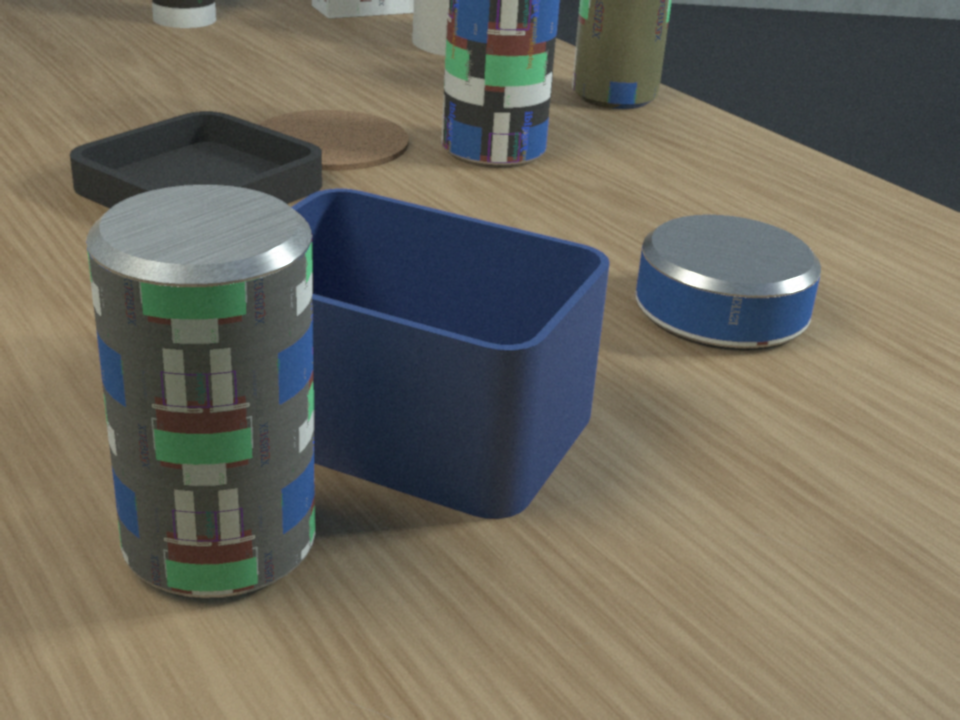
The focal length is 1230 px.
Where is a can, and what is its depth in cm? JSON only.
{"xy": [207, 385], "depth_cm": 35.8}
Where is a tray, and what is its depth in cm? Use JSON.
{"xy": [196, 159], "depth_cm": 72.7}
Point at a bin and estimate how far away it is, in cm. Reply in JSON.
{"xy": [436, 382], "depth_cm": 43.0}
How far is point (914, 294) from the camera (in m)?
0.633
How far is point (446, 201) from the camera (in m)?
0.702
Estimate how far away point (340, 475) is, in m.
0.467
